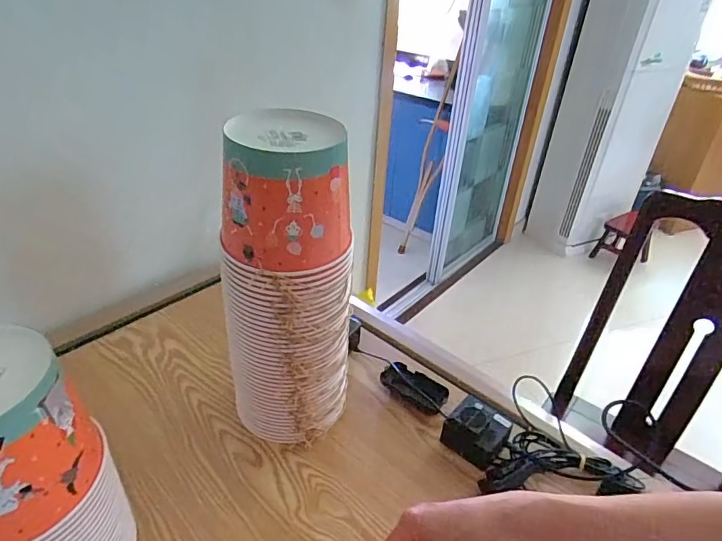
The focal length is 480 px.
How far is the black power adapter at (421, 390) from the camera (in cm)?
76.7
